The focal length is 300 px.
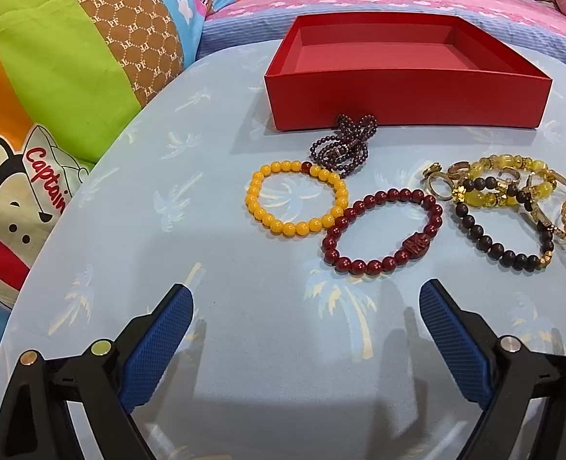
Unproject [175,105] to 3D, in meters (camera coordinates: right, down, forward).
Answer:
(-0.128, -0.142, 0.310)

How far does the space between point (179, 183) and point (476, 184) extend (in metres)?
0.20

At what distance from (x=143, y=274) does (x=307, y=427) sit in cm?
12.4

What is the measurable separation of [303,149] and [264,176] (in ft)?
0.12

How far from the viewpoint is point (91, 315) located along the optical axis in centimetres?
15.1

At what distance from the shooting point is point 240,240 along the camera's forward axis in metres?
0.17

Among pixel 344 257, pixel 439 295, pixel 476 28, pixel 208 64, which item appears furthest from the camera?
pixel 208 64

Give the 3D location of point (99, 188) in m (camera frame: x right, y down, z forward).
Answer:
(-0.166, -0.033, 0.231)

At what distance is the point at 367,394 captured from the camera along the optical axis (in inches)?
4.19

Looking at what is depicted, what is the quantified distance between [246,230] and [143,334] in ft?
0.33

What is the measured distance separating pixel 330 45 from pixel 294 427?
16.59 inches

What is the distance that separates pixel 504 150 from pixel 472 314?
0.545ft

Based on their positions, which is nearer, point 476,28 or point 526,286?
point 526,286

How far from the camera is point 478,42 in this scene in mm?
248

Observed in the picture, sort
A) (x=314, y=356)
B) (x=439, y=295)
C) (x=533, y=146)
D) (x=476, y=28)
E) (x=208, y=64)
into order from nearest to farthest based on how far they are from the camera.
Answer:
1. (x=439, y=295)
2. (x=314, y=356)
3. (x=533, y=146)
4. (x=476, y=28)
5. (x=208, y=64)

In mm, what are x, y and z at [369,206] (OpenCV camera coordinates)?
(49, -13, 165)

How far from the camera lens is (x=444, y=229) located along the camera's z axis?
0.484 feet

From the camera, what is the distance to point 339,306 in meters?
0.14

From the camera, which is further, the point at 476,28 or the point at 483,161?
the point at 476,28

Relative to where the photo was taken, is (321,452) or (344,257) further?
(344,257)

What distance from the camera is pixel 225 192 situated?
0.20 meters

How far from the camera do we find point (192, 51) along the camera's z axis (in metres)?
0.44

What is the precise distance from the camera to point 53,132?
242 mm
